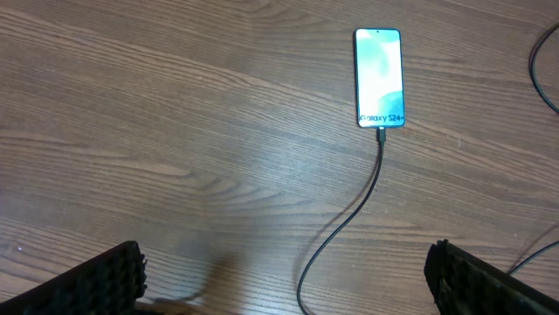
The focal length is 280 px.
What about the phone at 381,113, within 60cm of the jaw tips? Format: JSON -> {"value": true}
